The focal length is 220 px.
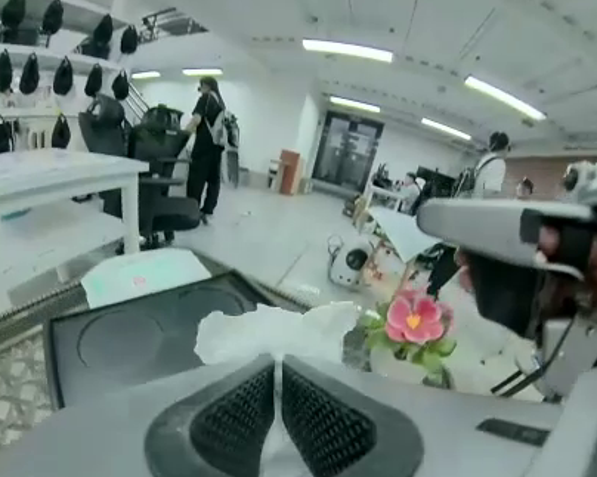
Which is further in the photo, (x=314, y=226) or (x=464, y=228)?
(x=314, y=226)

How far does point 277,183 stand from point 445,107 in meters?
4.025

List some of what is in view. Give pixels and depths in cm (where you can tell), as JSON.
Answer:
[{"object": "box", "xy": [130, 344], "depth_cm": 18.2}, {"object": "tissue", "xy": [268, 331]}]

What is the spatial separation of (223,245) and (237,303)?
1.843 meters

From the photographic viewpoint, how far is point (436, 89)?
3.362 meters

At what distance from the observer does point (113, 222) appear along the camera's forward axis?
651 millimetres

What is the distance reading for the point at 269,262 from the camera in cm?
199.7

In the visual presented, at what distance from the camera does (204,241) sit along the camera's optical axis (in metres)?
1.991

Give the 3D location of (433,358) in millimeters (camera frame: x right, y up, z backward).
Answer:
(171, -147, -240)

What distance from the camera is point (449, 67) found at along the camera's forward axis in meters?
2.579

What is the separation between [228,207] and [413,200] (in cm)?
333.9

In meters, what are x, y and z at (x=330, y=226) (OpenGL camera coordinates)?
(0.512, 0.190, -3.594)

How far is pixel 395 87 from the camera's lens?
156.47 inches

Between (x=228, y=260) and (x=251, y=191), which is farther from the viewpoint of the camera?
(x=251, y=191)

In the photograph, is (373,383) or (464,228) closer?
(373,383)

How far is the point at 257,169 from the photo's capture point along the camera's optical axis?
5070 mm

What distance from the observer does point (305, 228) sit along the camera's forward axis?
10.356ft

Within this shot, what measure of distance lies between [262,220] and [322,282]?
139.7cm
